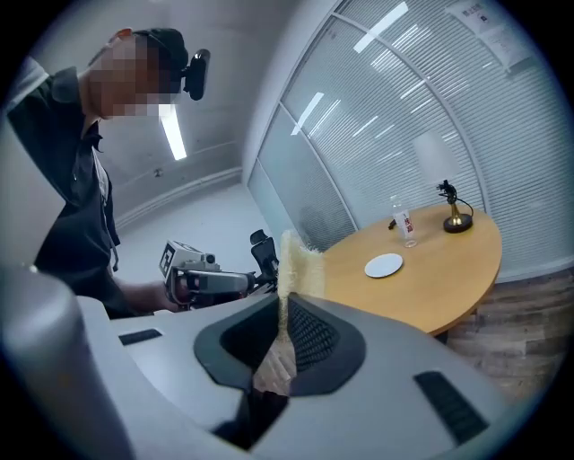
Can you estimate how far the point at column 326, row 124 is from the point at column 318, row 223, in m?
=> 1.136
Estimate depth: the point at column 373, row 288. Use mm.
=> 388
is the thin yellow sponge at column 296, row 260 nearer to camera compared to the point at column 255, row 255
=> yes
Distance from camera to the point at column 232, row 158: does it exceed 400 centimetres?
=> no
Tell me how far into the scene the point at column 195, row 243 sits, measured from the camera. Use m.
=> 2.668
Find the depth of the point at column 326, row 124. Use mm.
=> 1018
